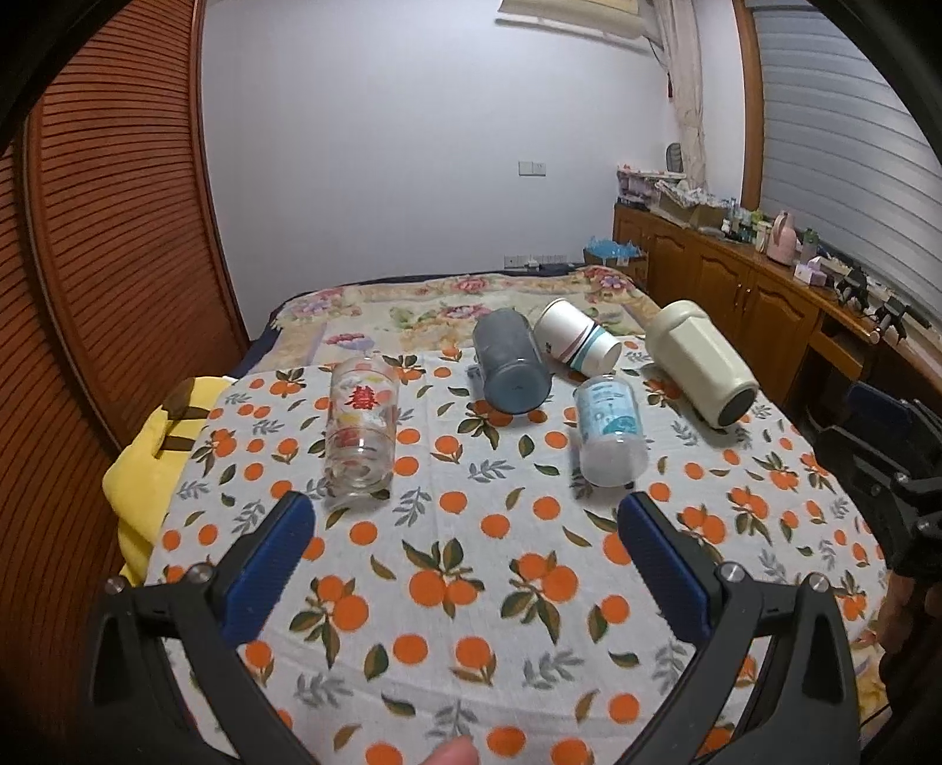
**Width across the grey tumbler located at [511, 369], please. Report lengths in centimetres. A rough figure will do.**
Probably around 6 cm.

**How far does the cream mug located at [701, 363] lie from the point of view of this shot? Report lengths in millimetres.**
I'd estimate 314 mm.

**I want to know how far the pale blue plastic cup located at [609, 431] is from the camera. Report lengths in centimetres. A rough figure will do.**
Looks like 25 cm.

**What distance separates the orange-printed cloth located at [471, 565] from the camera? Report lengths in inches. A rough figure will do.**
9 in, roughly.

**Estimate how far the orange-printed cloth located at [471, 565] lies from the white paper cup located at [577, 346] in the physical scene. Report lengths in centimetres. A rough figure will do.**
It's about 25 cm.

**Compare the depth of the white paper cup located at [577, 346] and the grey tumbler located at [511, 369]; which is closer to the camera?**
The grey tumbler is nearer the lens.

